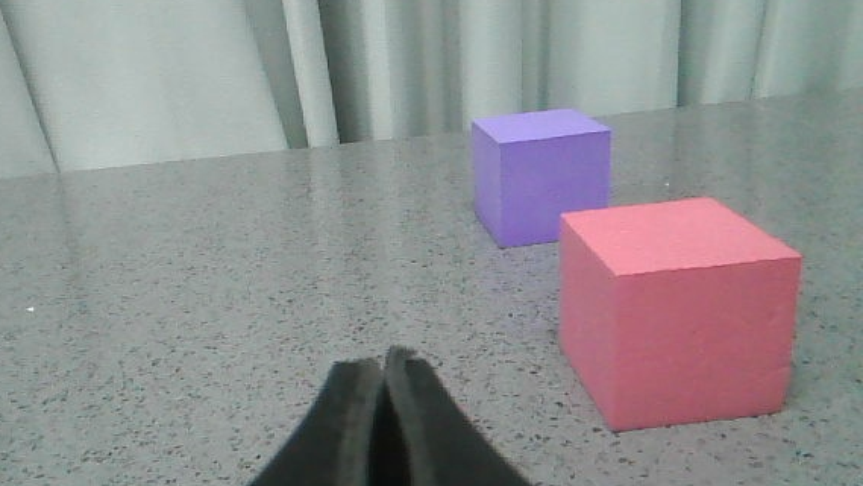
the purple cube located at 539,175, width
Answer: 3.2 in
How far off is the pink-red cube located at 674,309 from whoever took this picture?
Answer: 9.3 in
Please estimate how far the pink-red cube located at 674,309 lies from the purple cube located at 539,175.
Answer: 6.5 in
